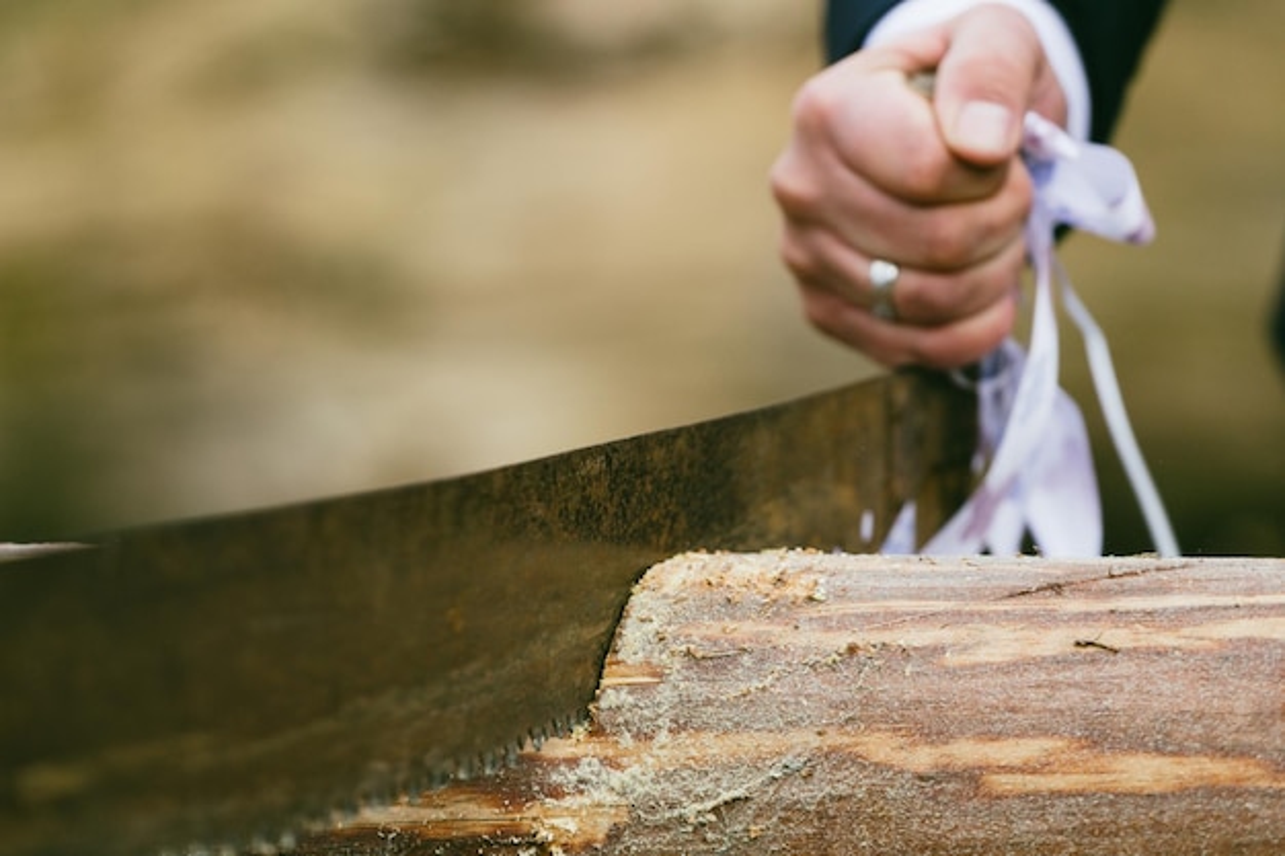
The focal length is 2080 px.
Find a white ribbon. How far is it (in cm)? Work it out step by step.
Position in the image: (1031, 393)
Edge pixels: (1019, 549), (1088, 146)
Span in pixels = sqrt((1088 - 1019)^2 + (549 - 146)^2) = 409 px
Actual span: about 14.5 cm
Depth = focal length * actual span / span in pixels = 2080 * 14.5 / 409 = 73.7 cm
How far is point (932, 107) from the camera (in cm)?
72.4
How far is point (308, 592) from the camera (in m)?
0.48
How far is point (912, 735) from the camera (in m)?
0.54
